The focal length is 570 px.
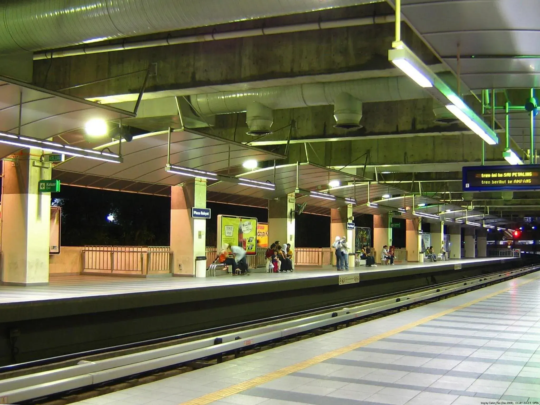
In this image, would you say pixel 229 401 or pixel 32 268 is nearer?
pixel 229 401

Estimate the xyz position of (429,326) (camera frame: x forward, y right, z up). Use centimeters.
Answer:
(1047, 292, -227)

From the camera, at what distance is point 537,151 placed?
656 inches

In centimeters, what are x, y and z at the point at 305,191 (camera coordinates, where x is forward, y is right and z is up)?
(1856, 117, 37)

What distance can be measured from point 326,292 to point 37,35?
13127 mm

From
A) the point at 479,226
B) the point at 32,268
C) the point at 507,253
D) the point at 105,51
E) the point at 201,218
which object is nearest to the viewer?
the point at 105,51

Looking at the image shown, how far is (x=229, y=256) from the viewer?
1964 centimetres

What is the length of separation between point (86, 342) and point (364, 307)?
8.09 metres

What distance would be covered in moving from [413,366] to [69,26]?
677cm

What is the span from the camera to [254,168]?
19.2 meters

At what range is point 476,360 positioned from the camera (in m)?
7.38

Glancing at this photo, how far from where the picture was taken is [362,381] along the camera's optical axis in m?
6.15

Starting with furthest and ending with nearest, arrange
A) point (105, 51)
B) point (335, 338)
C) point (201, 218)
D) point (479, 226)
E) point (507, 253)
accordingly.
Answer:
point (507, 253), point (479, 226), point (201, 218), point (105, 51), point (335, 338)

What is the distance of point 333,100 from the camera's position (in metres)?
11.8

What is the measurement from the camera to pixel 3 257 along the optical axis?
1345 centimetres

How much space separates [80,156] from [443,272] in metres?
25.0

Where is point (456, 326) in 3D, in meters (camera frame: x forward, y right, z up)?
(10.40, 3.39, -2.26)

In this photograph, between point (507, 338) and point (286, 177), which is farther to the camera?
point (286, 177)

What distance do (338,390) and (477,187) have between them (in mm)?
8509

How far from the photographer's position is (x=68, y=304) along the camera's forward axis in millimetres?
10070

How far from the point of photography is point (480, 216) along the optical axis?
45.6 meters

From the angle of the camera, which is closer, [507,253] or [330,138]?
[330,138]

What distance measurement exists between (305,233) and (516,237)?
30119mm
